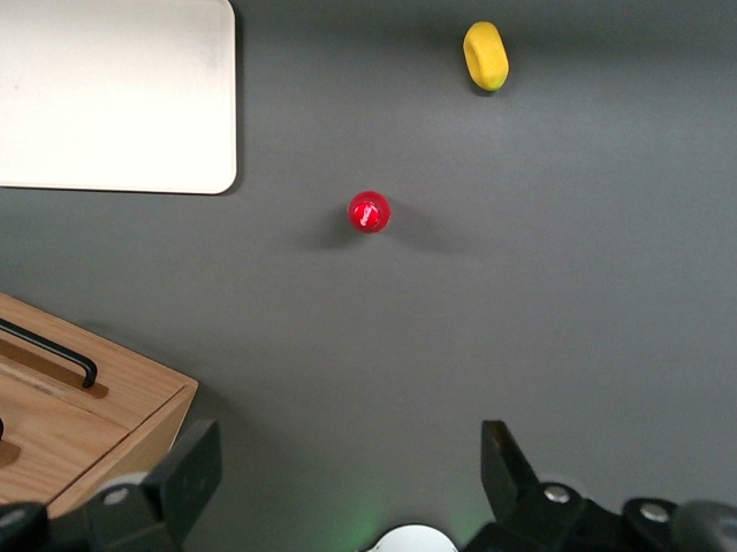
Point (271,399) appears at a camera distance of 68 cm.
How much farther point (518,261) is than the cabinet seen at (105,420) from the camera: 13 cm.
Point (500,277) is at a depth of 65 cm.
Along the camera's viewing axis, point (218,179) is 63 cm out.
